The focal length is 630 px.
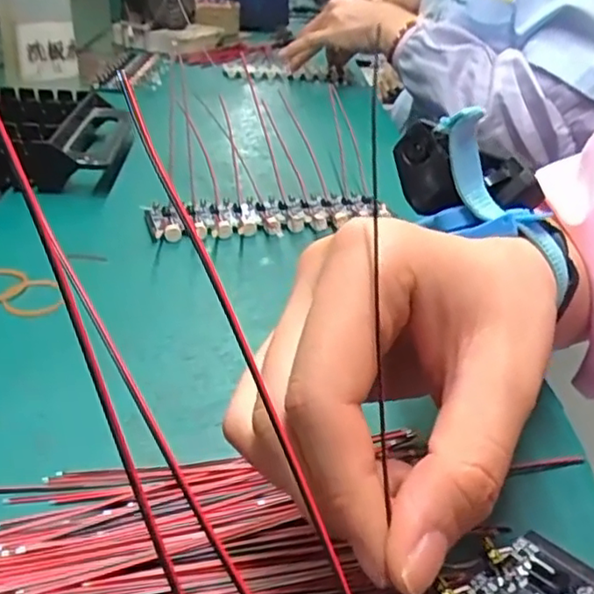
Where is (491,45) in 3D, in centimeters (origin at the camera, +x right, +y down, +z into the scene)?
(20.5, -26.5, 66.9)

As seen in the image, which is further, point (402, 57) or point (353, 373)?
point (402, 57)

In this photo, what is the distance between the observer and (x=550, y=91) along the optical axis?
59.1 centimetres

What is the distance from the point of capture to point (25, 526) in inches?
8.03

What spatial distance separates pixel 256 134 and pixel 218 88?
0.458ft

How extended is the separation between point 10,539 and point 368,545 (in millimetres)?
124

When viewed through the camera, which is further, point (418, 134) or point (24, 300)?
point (24, 300)

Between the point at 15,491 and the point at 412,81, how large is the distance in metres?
0.60

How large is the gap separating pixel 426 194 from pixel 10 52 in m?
0.44

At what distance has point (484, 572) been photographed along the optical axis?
0.471 feet

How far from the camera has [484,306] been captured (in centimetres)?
15.9

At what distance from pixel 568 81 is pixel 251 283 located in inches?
16.01

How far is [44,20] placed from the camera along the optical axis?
52.3 cm

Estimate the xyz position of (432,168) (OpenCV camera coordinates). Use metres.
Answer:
(0.050, -0.048, 0.236)

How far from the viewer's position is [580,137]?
604mm

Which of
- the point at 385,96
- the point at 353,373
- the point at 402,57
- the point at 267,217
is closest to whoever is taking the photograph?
the point at 353,373

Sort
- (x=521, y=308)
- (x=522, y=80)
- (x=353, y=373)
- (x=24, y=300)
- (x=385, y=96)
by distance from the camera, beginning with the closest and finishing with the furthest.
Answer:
(x=353, y=373), (x=521, y=308), (x=24, y=300), (x=522, y=80), (x=385, y=96)

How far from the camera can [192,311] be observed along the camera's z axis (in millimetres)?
325

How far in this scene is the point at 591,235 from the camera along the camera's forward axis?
28.9 cm

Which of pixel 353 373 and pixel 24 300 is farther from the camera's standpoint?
pixel 24 300

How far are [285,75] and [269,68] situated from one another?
0.03 m

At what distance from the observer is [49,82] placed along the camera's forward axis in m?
0.55

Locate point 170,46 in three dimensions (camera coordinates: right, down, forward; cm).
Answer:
(-16.1, -31.9, 80.8)
